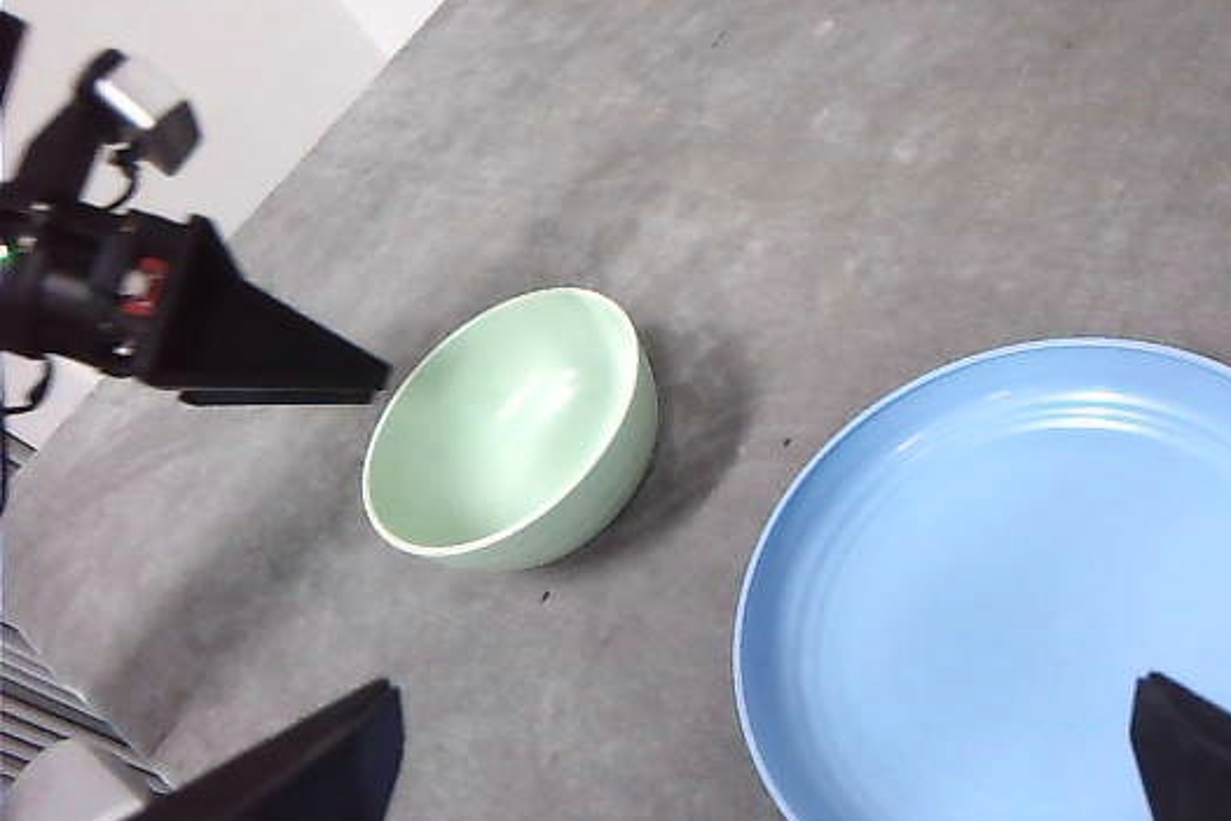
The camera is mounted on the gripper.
Give your best guess for how wide the bowl is. (Unit: millimeters)
=> 136 millimeters
Tell me how far it is between the plate located at (1068, 630) and the bowl located at (509, 426). (Unit: millimeters)
=> 288 millimeters
The bowl — depth (millimeters)?
=> 511 millimeters
